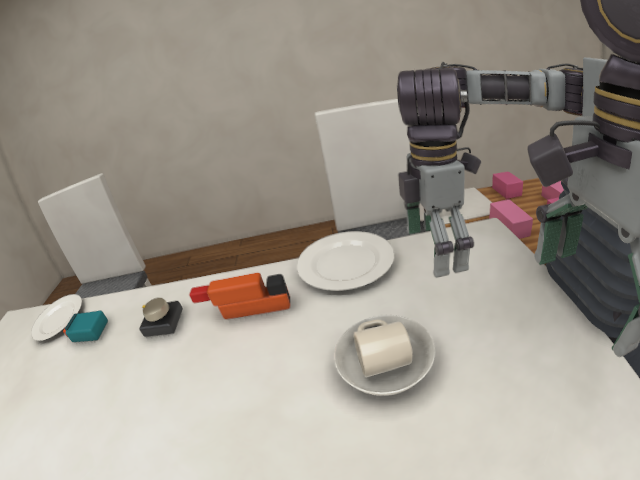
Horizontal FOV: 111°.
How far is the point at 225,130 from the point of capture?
89.05 inches

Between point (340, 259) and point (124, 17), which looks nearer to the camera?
point (340, 259)

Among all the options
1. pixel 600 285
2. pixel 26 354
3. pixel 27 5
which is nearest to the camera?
pixel 600 285

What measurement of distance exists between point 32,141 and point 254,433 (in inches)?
123.26

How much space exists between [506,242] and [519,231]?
0.387 metres

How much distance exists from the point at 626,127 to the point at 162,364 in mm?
844

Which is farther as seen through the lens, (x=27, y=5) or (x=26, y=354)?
(x=27, y=5)

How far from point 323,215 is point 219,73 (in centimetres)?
136.7

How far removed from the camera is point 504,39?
1.988 metres

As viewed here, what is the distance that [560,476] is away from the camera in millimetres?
306

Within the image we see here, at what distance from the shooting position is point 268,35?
1.941 metres

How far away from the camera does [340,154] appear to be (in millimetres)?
1334

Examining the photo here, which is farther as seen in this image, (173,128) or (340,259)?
(173,128)

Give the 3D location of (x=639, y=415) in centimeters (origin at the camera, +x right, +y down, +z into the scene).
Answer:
(54.5, 29.9, 31.6)

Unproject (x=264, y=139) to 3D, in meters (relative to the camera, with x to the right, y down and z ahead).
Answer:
(-0.406, -0.735, 2.324)

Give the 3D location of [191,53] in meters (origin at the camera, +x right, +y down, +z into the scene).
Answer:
(-0.899, -1.305, 1.945)

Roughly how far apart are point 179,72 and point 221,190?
0.970 m

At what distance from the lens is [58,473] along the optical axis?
408mm

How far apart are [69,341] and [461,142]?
2.748m

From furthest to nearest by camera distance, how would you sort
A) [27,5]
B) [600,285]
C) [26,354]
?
[27,5] > [26,354] > [600,285]

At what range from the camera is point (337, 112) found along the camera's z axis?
1.244 metres

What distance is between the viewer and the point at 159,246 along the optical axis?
270.4cm

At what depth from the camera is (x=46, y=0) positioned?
148.2cm
